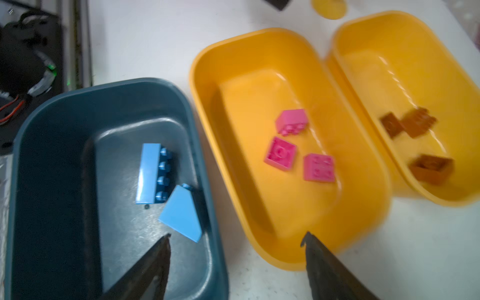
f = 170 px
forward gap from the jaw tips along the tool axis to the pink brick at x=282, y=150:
13.4cm
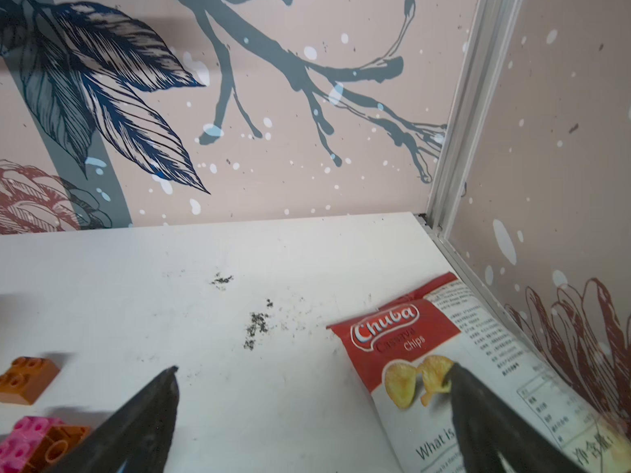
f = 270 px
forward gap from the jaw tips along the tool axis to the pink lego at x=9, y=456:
4.7cm
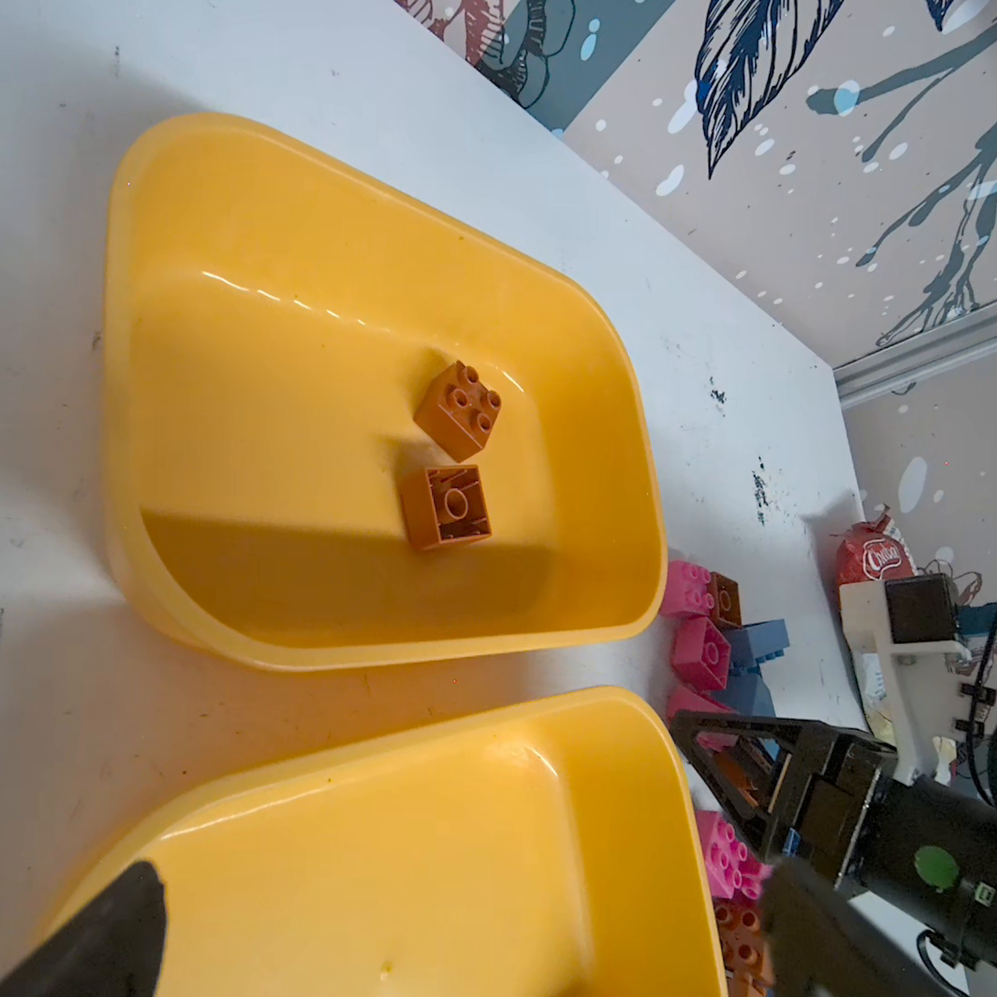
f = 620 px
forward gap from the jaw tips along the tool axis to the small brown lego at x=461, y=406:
22.2cm
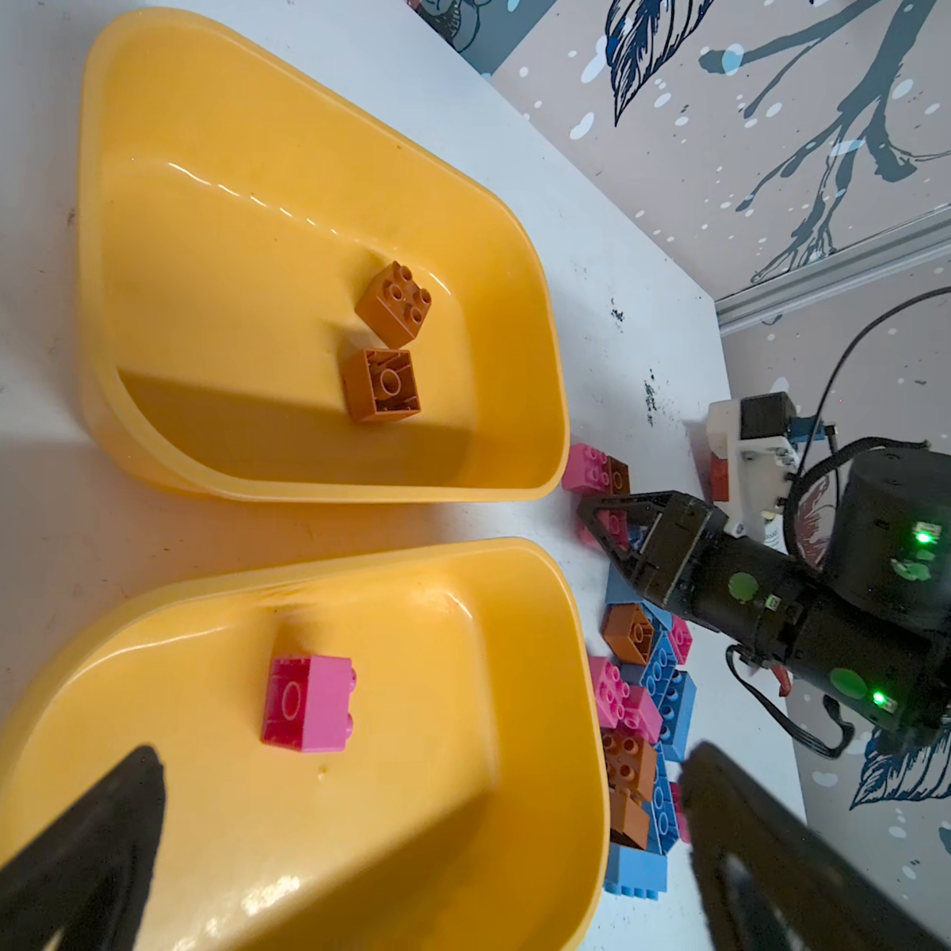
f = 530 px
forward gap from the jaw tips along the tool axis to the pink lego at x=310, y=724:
7.3cm
